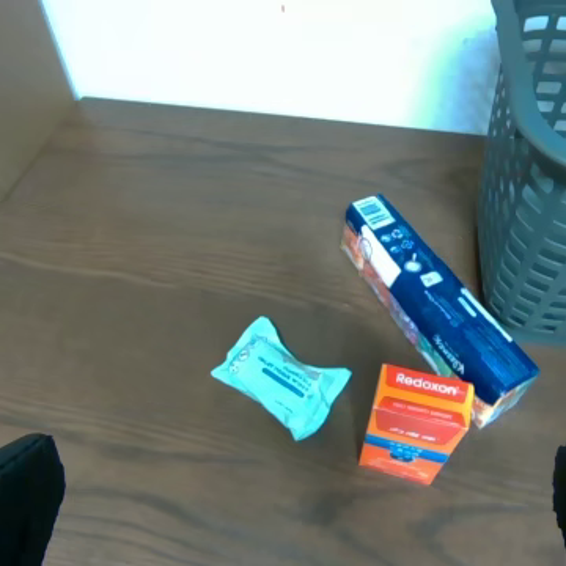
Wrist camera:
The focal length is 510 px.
The orange Redoxon box near (422, 409) sits toward which compass direction, east or west, if this photo was taken with the camera level and looking north?
east

Suppose the robot wants the orange Redoxon box near (422, 409) to leave its view as fast as possible. Should it rotate the camera left or right?
left

